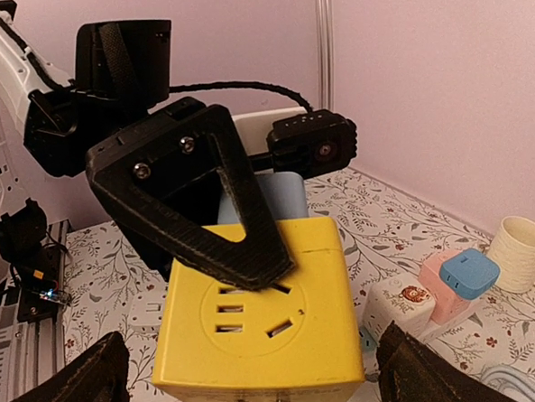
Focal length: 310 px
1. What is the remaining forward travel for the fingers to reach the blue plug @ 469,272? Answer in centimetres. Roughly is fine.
14 cm
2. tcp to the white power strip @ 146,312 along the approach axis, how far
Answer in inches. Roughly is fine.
8 in
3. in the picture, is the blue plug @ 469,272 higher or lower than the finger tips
higher
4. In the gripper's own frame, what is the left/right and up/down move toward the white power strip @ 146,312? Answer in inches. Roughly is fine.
left: 5 in and down: 8 in
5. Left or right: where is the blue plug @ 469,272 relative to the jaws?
right
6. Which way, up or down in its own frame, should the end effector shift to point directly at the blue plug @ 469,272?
down
